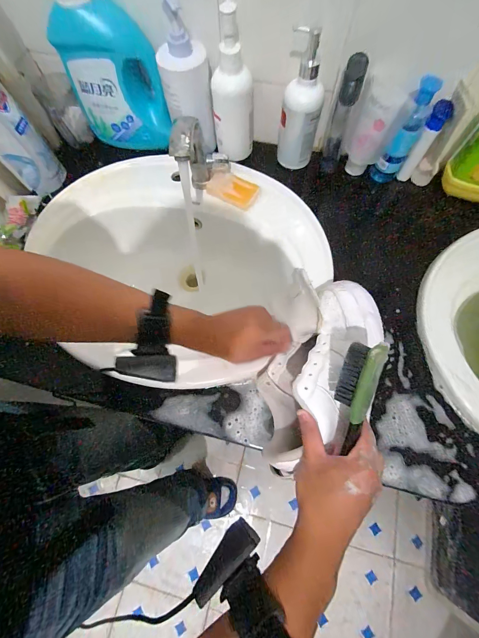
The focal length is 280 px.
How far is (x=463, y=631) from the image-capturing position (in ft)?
2.569

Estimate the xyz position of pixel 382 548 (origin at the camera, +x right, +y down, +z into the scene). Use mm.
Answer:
(494, 790, 957)

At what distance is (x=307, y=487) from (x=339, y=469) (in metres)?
0.036

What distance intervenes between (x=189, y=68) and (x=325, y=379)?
511 millimetres

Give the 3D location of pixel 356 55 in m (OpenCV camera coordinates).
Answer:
(0.172, -0.390, 0.410)

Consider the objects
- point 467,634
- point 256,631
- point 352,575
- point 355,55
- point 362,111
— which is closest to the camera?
point 256,631

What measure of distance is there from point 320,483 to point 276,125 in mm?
615

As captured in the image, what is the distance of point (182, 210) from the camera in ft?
1.790

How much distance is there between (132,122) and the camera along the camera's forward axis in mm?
541

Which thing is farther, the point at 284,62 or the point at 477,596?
the point at 477,596

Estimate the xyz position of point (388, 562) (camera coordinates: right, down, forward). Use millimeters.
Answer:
(507, 829, 943)

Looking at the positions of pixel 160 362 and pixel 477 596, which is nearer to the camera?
pixel 160 362

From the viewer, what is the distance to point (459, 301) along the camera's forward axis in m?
0.452

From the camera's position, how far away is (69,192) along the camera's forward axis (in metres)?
0.530

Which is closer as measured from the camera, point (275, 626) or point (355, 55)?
point (275, 626)

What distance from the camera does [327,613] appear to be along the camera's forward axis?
93.1cm

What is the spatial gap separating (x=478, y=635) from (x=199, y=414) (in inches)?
41.67

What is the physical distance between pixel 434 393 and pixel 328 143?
1.592ft

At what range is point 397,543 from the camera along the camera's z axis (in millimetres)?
996

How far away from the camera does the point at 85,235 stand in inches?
22.00

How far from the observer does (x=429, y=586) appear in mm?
874

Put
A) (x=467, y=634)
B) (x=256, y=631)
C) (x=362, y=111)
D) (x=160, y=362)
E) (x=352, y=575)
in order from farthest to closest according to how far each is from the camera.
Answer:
1. (x=352, y=575)
2. (x=467, y=634)
3. (x=362, y=111)
4. (x=160, y=362)
5. (x=256, y=631)

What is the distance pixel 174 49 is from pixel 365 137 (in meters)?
0.340
